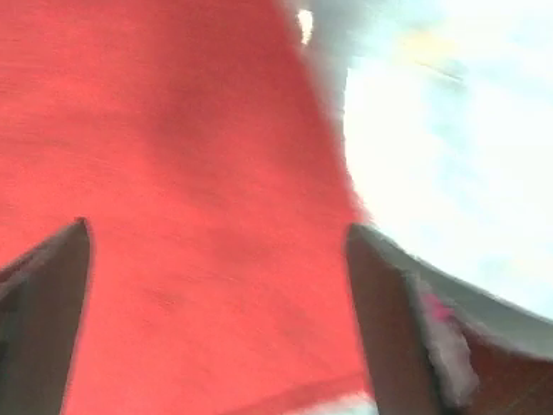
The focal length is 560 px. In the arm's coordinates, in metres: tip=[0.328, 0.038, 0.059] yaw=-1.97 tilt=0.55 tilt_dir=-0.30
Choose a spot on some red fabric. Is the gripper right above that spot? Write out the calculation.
Red fabric: pixel (32, 34)
Spot straight below the gripper: (226, 176)
Offset right in the picture ≈ -0.063 m
Offset up in the picture ≈ 0.048 m
Picture right, in the arm's axes = (cos(yaw), sin(yaw)) = (cos(-1.97), sin(-1.97)) = (-0.389, -0.921)
Picture up, in the arm's axes = (-sin(yaw), cos(yaw)) = (0.921, -0.389)
Move = offset right * picture right + offset up * picture up = -0.063 * (-0.389, -0.921) + 0.048 * (0.921, -0.389) = (0.069, 0.039) m
Goal = tip + move = (0.328, 0.038) + (0.069, 0.039) = (0.397, 0.077) m
Length of the move = sqrt(0.069^2 + 0.039^2) = 0.079 m
Lined up (within 0.02 m)? 0.079 >= 0.02, so no
